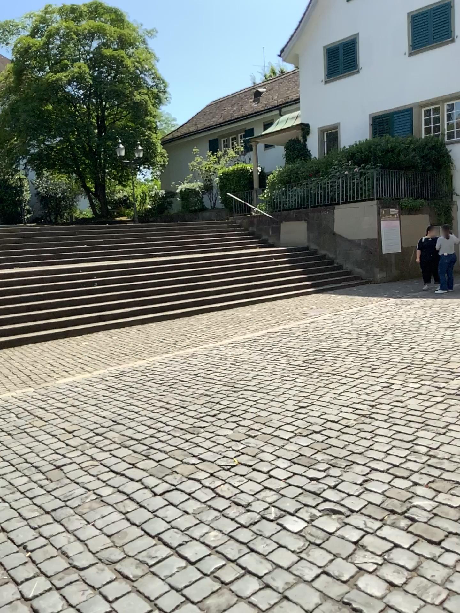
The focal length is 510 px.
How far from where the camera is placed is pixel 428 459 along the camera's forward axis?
3.32m

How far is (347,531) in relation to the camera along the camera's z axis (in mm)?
2578

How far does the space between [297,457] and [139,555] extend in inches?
54.7

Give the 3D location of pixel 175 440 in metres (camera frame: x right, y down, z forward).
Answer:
(-0.45, 1.09, 4.07)

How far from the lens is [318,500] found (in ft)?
9.57

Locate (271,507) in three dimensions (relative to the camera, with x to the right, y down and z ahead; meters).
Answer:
(0.23, 1.15, 2.87)

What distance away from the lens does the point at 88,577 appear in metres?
2.39

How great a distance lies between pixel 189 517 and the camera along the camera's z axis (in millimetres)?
2842

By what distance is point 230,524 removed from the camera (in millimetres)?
2730

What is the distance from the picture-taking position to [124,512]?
294cm

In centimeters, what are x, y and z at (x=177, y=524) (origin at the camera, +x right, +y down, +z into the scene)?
(-29, 120, 278)

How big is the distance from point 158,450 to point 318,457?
4.03ft

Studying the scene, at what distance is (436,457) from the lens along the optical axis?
335cm

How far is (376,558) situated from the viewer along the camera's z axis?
7.71 ft
